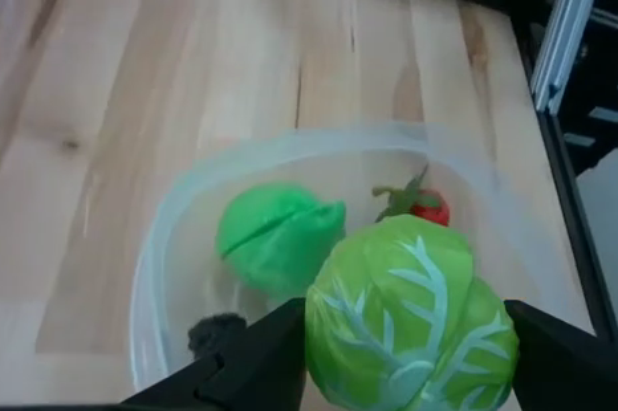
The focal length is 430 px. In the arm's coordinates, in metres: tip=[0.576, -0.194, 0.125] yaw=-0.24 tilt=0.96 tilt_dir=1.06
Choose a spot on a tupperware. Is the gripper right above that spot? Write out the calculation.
Tupperware: at (155, 265)
Spot straight below the gripper: (405, 318)
Error right in the picture ~ -0.078 m
Error up in the picture ~ 0.063 m
Picture right, in the arm's axes = (cos(yaw), sin(yaw)) = (cos(-0.24), sin(-0.24)) = (0.971, -0.238)
Picture up, in the arm's axes = (-sin(yaw), cos(yaw)) = (0.238, 0.971)
Move = error right * picture right + error up * picture up = -0.078 * (0.971, -0.238) + 0.063 * (0.238, 0.971) = (-0.061, 0.080) m
Target = tip + move = (0.576, -0.194) + (-0.061, 0.080) = (0.515, -0.114) m
Distance to move = sqrt((-0.061)**2 + 0.080**2) = 0.101 m
Lined up (within 0.02 m)? 0.101 >= 0.02, so no
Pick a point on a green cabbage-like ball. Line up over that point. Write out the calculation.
Green cabbage-like ball: at (410, 330)
Spot straight below the gripper: (405, 318)
Error right in the picture ~ -0.008 m
Error up in the picture ~ -0.011 m
Picture right, in the arm's axes = (cos(yaw), sin(yaw)) = (cos(-0.24), sin(-0.24)) = (0.971, -0.238)
Picture up, in the arm's axes = (-sin(yaw), cos(yaw)) = (0.238, 0.971)
Move = error right * picture right + error up * picture up = -0.008 * (0.971, -0.238) + (-0.011) * (0.238, 0.971) = (-0.010, -0.009) m
Target = tip + move = (0.576, -0.194) + (-0.010, -0.009) = (0.566, -0.203) m
Distance to move = sqrt((-0.010)**2 + (-0.009)**2) = 0.013 m
Lined up before the move (within 0.02 m)? 0.013 < 0.02, so yes
